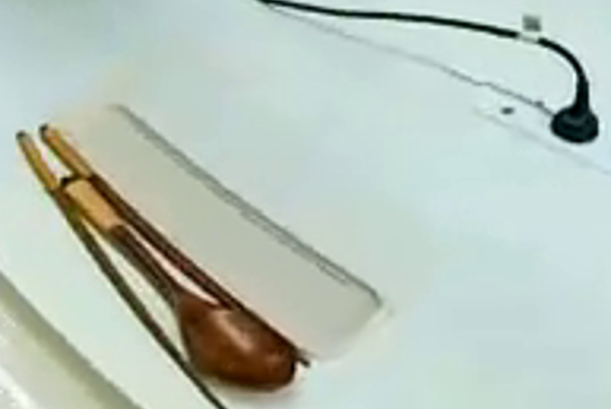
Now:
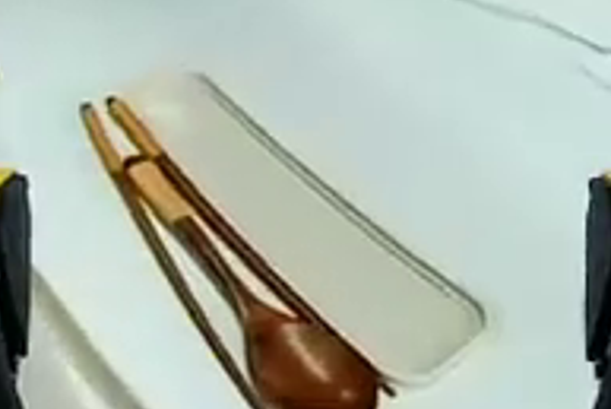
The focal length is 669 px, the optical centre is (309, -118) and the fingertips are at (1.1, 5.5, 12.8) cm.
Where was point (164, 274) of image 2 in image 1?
[103, 272]
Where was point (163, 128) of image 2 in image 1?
[92, 152]
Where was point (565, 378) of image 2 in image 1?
[456, 352]
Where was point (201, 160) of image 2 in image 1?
[128, 178]
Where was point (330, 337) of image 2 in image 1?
[253, 320]
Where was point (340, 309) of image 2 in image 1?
[258, 298]
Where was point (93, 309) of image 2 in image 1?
[43, 295]
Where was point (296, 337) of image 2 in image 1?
[223, 320]
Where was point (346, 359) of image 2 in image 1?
[268, 337]
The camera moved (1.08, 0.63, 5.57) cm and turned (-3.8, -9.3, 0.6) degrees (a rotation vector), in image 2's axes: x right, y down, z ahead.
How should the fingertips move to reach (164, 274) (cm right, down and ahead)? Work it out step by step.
In image 1: (103, 272)
Lens distortion: too large to triangulate
Estimated depth ~ 25.1 cm
Right of the camera ~ -6.3 cm
Down from the camera ~ 17.1 cm
Offset = (right, down, depth) - fingertips = (-6.3, 17.1, 25.1) - (1.1, 5.5, 12.8) = (-7.4, 11.6, 12.3) cm
Between the fingers? no
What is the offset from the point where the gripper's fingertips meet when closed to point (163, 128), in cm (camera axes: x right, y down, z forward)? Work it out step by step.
In image 1: (92, 152)
Lens distortion: too large to triangulate
Estimated depth ~ 35.3 cm
Right of the camera ~ -8.3 cm
Down from the camera ~ 13.9 cm
Offset = (right, down, depth) - fingertips = (-8.3, 13.9, 35.3) - (1.1, 5.5, 12.8) = (-9.4, 8.4, 22.5) cm
Between the fingers? no
